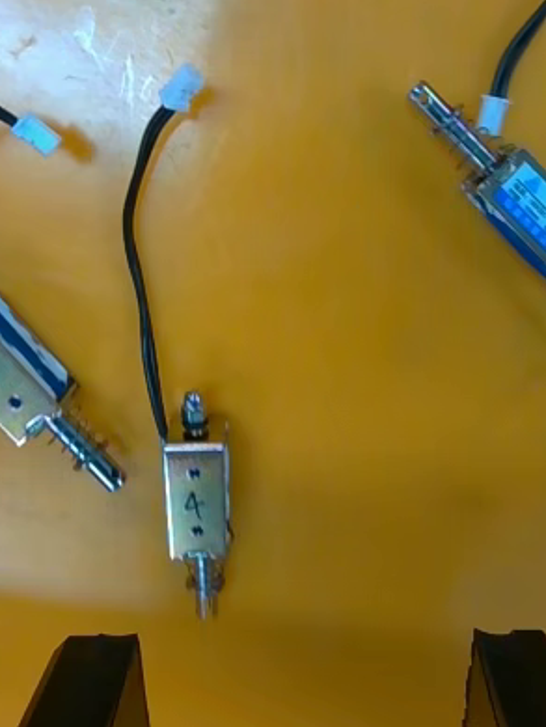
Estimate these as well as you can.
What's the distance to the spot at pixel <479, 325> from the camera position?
17.1 centimetres
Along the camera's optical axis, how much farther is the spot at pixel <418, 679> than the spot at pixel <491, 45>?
4.9 centimetres
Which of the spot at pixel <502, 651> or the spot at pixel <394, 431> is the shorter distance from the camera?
The spot at pixel <502, 651>
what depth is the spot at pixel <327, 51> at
15.2 centimetres
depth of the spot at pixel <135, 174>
15.8 centimetres
